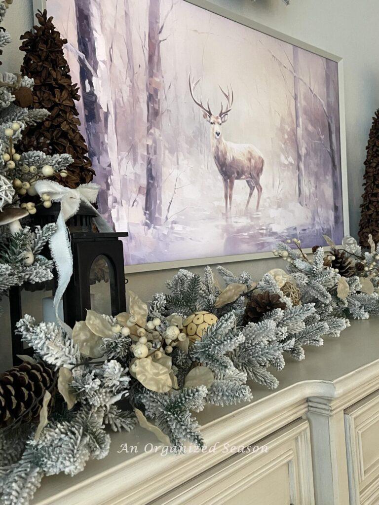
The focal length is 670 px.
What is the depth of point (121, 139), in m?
1.65
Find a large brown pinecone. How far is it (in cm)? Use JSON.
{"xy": [261, 306], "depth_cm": 136.1}
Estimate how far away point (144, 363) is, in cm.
110.2
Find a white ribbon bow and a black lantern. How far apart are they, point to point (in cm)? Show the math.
White ribbon bow: at (61, 231), depth ≈ 120.3 cm
Black lantern: at (85, 274), depth ≈ 122.3 cm
Gap across the image ≈ 8.7 cm
Depth gap = 122.3 − 120.3 = 2.0 cm
Total distance = √(gap across the image² + depth gap²) = √(8.7² + 2.0²) = 8.9 cm
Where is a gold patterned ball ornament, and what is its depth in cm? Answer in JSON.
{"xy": [198, 324], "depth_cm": 127.2}
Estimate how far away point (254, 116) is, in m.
2.02
